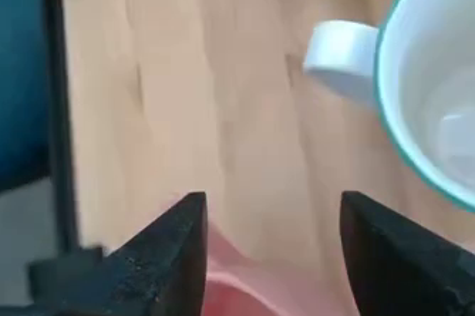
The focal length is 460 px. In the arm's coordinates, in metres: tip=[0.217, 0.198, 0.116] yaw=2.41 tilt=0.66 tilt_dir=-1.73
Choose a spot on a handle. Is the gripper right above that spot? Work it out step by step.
Handle: at (339, 64)
Going straight down, the gripper lands at: (361, 209)
Error right in the image ≈ 0.009 m (measured parallel to the ground, though from here the point appears left of the landing spot)
Error up in the image ≈ 0.046 m
Image right, in the arm's axes = (cos(yaw), sin(yaw)) = (cos(2.41), sin(2.41)) = (-0.744, 0.668)
Image up, in the arm's axes = (-sin(yaw), cos(yaw)) = (-0.668, -0.744)
Move = error right * image right + error up * image up = 0.009 * (-0.744, 0.668) + 0.046 * (-0.668, -0.744) = (-0.037, -0.028) m
New position = tip + move = (0.217, 0.198) + (-0.037, -0.028) = (0.180, 0.170) m
Length of the move = sqrt((-0.037)^2 + (-0.028)^2) = 0.046 m
Lined up (within 0.02 m)? 0.046 >= 0.02, so no
